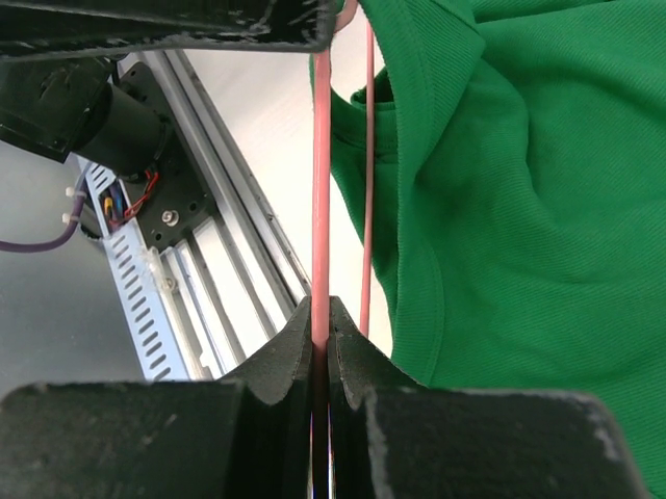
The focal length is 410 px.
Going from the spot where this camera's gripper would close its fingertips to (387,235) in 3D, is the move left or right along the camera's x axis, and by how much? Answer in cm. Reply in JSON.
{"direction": "right", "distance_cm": 3.4}

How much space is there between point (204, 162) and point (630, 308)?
11.84 inches

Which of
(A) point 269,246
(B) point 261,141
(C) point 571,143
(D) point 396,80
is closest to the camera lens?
(D) point 396,80

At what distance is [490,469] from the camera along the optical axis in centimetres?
3.0

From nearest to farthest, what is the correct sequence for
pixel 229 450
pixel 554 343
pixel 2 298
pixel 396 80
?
pixel 229 450
pixel 396 80
pixel 554 343
pixel 2 298

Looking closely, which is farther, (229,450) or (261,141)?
(261,141)

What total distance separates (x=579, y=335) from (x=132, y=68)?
440 millimetres

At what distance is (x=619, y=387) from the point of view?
6.51 inches

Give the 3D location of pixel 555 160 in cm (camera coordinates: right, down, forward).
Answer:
(10.9, -4.5, 19.8)

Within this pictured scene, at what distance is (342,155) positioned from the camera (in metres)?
0.214

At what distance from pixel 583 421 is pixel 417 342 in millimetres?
170

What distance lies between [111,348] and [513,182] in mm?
326

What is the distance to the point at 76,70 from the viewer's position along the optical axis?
0.261 m

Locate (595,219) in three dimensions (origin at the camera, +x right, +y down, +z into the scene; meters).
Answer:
(0.119, -0.015, 0.182)

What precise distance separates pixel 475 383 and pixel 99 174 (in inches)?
15.43

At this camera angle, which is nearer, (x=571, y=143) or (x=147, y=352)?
(x=571, y=143)

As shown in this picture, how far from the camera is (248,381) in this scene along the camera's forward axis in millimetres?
79

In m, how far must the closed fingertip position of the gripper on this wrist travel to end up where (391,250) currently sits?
0.089

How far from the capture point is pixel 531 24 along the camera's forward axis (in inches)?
8.09

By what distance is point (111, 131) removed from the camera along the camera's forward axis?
0.307 meters

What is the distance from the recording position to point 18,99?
0.800 ft

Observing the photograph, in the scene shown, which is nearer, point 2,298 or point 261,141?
point 261,141

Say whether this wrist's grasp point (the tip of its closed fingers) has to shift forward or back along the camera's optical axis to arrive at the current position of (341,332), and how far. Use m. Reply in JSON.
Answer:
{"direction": "back", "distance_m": 0.038}

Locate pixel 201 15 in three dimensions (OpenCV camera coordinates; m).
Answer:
(-0.024, -0.043, 0.073)

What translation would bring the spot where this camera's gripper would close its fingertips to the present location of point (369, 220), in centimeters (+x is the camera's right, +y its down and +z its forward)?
(2.4, -3.8, 7.4)

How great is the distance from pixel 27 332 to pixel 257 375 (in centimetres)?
41.7

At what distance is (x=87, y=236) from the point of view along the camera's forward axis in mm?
380
